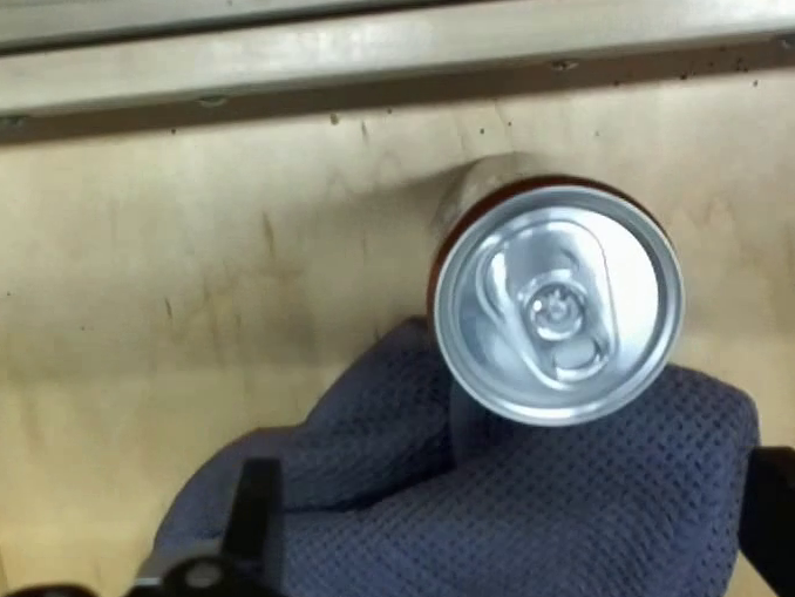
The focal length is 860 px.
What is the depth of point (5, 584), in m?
0.353
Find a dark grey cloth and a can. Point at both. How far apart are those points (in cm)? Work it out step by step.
Dark grey cloth: pixel (524, 547), depth ≈ 27.0 cm
Can: pixel (556, 283), depth ≈ 18.4 cm
Gap in the image plane ≈ 7.2 cm
Depth gap = 27.0 - 18.4 = 8.6 cm
Total distance = √(gap in the image plane² + depth gap²) = √(7.2² + 8.6²) = 11.2 cm
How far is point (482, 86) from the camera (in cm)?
27.3
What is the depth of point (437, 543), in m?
0.274
